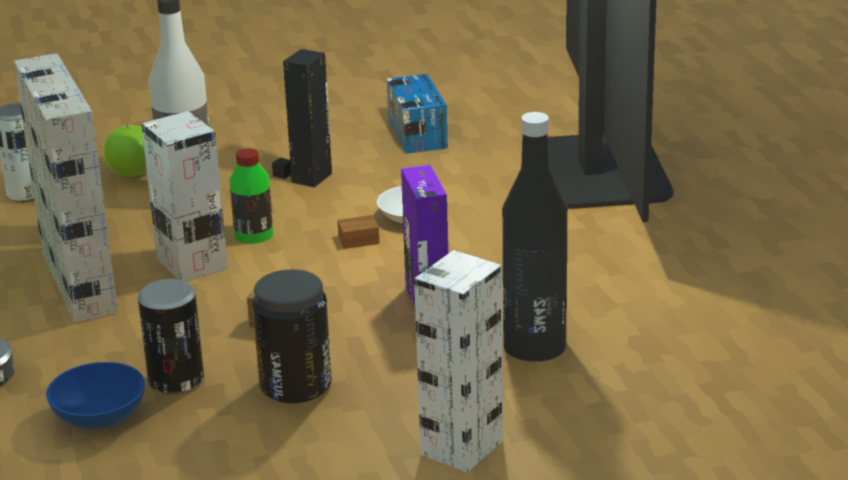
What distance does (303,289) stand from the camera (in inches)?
78.61

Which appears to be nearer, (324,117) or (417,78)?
(324,117)

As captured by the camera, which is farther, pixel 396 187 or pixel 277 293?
pixel 396 187

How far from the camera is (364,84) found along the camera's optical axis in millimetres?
2848

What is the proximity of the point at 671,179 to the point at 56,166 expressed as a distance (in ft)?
2.918

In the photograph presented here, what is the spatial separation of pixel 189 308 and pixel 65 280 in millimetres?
261

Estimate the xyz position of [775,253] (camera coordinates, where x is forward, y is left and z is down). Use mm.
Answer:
(2318, -461, 18)

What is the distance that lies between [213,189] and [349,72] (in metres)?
0.681

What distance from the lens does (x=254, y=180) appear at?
2345mm

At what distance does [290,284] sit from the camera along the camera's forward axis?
2.008 m

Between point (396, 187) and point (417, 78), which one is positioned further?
point (417, 78)

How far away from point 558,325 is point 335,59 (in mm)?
991

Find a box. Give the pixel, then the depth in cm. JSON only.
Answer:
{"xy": [417, 113], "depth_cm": 259.0}

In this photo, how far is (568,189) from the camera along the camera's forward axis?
2477 millimetres

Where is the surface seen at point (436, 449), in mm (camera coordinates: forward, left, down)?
(1923, -14, 228)

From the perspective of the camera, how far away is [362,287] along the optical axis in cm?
227.1

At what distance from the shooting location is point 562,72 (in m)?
2.868

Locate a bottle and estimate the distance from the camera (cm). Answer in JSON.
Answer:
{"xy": [534, 253], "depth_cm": 203.3}

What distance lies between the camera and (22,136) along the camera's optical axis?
8.080ft
